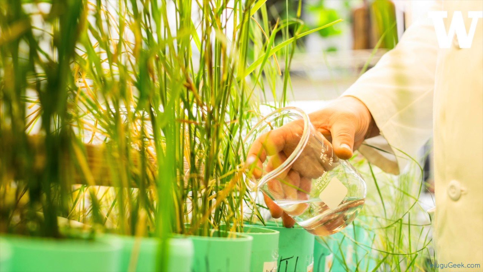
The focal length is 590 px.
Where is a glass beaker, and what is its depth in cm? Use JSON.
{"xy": [302, 173], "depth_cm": 54.2}
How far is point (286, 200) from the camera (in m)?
0.531
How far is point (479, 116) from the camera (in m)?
0.648
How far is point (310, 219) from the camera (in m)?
0.532
